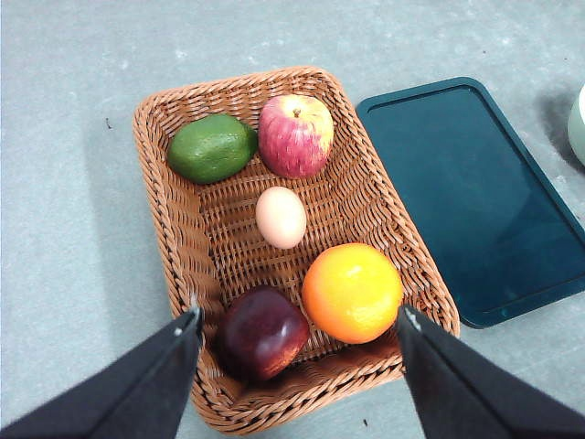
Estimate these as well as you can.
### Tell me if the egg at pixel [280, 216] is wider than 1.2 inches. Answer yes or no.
Yes

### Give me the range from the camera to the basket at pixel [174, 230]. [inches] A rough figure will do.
Approx. 13 inches

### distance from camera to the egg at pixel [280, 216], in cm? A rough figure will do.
Approx. 35 centimeters

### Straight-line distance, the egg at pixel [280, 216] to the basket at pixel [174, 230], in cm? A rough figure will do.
Approx. 9 centimeters

